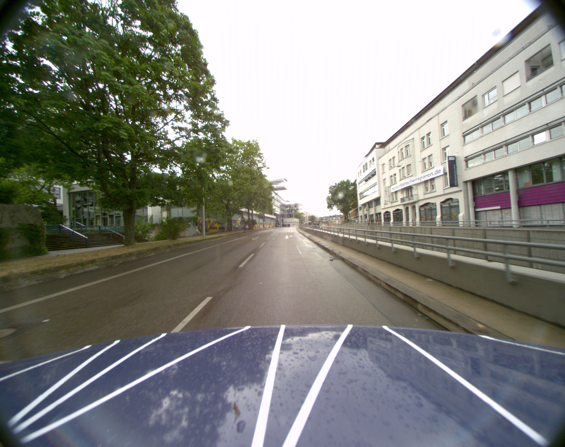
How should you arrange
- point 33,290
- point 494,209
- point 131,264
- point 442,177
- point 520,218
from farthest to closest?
point 442,177 → point 494,209 → point 520,218 → point 131,264 → point 33,290

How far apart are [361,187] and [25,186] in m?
61.1

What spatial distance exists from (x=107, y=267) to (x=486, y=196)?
3447 cm

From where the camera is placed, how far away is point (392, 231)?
2080cm

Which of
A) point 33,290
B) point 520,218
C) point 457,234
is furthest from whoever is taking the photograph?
point 520,218

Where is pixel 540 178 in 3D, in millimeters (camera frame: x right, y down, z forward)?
(28168, -5131, 21726)

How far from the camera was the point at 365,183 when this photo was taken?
178ft

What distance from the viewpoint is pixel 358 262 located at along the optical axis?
725 centimetres

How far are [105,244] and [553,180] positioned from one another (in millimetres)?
42458

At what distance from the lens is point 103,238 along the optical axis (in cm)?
2146

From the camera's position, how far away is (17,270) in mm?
7165

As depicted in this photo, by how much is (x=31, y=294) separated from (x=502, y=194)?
3457 cm

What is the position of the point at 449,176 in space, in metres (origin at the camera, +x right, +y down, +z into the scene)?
(21.26, -6.24, 25.44)

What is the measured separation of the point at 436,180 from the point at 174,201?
112ft

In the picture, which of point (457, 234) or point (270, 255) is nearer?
point (270, 255)

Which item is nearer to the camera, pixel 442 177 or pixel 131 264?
pixel 131 264

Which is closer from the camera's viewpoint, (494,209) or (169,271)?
(169,271)

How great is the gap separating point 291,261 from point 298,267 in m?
1.23

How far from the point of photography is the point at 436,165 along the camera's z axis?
94.8ft

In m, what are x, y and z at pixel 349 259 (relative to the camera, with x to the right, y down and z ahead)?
(2.61, 1.34, 7.91)

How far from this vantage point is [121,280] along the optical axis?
6632 millimetres

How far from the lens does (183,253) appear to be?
41.8 feet

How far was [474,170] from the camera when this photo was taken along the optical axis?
76.6ft
